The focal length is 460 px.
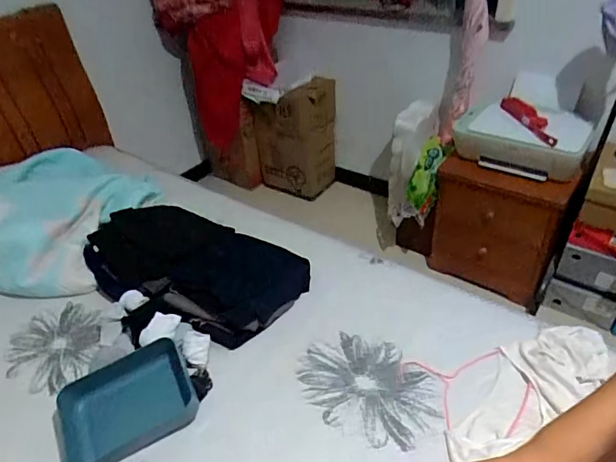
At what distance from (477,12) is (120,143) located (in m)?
1.47

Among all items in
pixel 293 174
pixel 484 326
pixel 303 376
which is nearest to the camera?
pixel 303 376

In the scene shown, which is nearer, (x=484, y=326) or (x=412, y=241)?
(x=484, y=326)

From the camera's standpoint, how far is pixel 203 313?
3.659 feet

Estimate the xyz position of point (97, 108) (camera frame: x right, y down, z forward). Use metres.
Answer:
(-0.822, -0.476, 1.783)

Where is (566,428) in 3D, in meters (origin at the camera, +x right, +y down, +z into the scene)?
(0.250, 0.191, 0.443)

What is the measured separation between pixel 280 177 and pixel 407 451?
1621 mm

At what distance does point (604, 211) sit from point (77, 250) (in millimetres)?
1522

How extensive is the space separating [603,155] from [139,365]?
1302mm

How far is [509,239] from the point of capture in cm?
151.9

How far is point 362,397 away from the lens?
94.4cm

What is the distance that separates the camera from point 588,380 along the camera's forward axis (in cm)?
88.7

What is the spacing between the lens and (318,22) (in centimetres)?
154.4

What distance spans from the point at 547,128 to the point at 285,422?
117.7cm

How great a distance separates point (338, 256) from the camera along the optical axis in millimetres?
1229

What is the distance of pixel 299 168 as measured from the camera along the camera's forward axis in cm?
228.8

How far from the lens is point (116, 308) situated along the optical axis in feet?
3.61

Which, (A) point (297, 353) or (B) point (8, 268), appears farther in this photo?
(B) point (8, 268)

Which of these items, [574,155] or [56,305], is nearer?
[56,305]

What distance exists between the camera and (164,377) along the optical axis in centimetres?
94.1

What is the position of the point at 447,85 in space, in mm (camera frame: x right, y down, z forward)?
(526, -551, 1730)

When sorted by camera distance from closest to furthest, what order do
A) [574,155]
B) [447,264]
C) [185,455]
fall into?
1. [185,455]
2. [574,155]
3. [447,264]

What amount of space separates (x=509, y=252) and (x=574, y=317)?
33.1 centimetres
